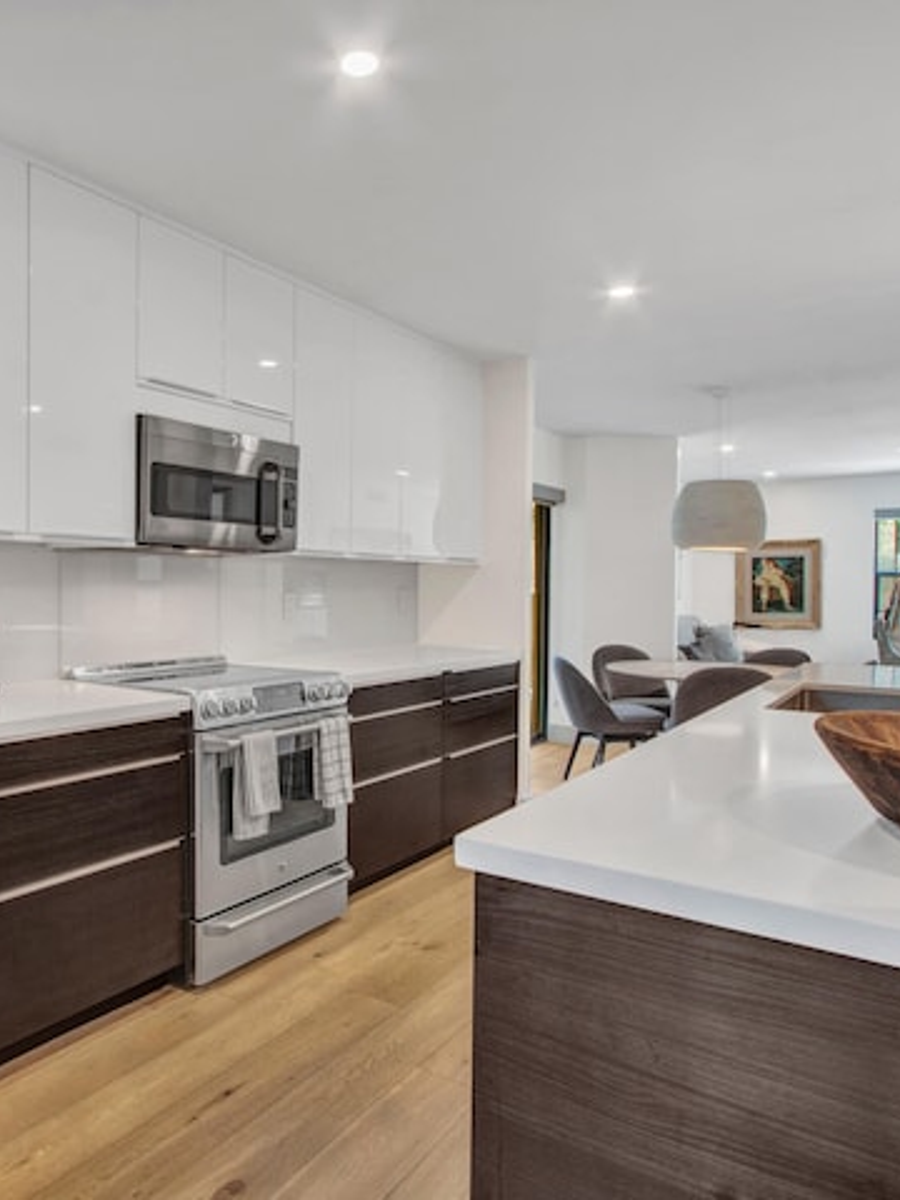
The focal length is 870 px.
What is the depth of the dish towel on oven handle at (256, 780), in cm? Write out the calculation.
Endpoints: (256, 732), (256, 838)
Physical span ≈ 31.4 cm
Span in pixels = 838 − 732 = 106 px
Distance = focal length × physical span / span in pixels = 870 × 31.4 / 106 = 257.7 cm
